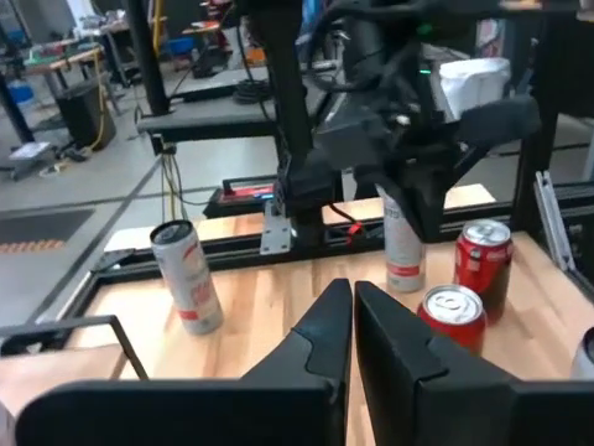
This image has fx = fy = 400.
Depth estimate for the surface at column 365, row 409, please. roughly 42.5cm
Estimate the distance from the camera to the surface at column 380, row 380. roughly 7.6cm
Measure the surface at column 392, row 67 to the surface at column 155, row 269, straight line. roughly 53.2cm
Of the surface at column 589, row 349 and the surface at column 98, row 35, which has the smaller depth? the surface at column 589, row 349
